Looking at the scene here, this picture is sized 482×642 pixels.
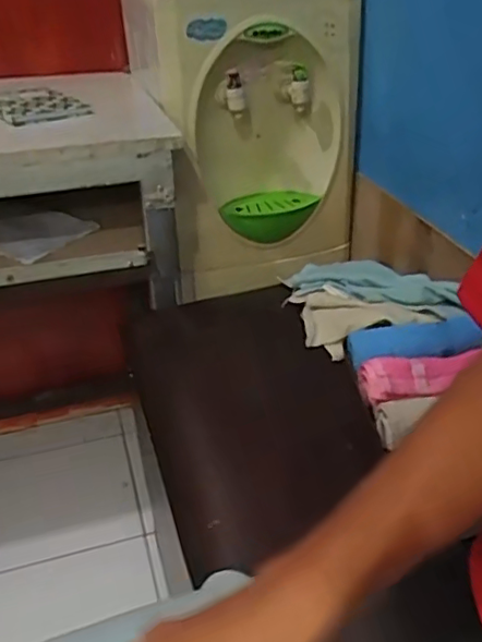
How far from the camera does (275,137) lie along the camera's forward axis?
1.04 metres

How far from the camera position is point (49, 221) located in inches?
38.08

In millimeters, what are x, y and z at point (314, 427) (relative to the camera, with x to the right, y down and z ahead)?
(82, 119, 714)

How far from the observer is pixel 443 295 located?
750 mm

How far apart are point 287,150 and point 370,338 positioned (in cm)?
50.5

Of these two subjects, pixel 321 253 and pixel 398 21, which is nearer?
pixel 398 21

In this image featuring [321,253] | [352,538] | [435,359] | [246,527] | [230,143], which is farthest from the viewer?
[321,253]

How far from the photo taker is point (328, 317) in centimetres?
74.9

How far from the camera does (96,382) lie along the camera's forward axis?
4.937ft

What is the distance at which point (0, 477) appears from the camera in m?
1.37

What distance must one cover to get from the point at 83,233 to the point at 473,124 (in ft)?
1.80

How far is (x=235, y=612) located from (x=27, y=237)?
0.73 m

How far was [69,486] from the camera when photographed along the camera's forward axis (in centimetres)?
134.2

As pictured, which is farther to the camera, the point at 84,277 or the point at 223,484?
the point at 84,277

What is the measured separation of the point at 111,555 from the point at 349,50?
0.98 meters

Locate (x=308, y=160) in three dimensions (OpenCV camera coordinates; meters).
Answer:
(0.115, -0.273, 1.088)

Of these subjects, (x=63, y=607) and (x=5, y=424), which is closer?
(x=63, y=607)

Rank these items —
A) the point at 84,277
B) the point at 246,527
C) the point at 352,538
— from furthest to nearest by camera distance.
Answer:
the point at 84,277 → the point at 246,527 → the point at 352,538

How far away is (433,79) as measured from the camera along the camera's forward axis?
2.819ft

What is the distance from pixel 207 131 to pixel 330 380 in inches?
18.46

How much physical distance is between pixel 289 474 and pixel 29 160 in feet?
1.55

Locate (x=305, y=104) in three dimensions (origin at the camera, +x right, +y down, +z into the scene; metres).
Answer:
(0.101, -0.337, 0.990)

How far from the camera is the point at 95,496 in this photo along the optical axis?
4.351 ft
